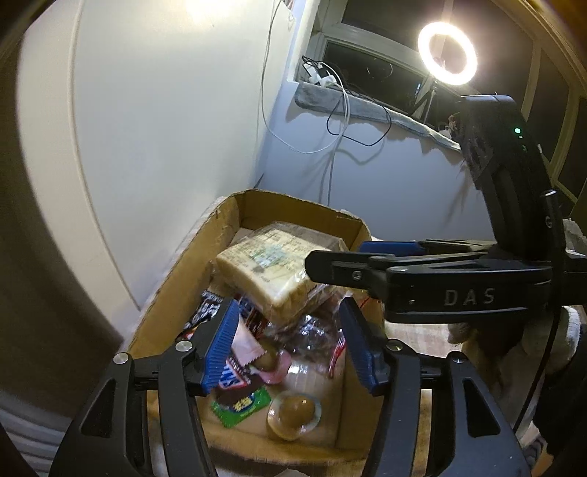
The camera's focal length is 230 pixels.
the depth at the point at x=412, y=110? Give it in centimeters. 106.8
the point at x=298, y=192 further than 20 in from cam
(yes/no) Yes.
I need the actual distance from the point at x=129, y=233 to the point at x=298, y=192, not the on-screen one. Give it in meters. 0.644
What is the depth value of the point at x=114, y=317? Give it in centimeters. 14.5
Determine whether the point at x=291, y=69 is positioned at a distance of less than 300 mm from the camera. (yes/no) No.
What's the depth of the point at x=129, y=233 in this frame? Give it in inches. 6.5
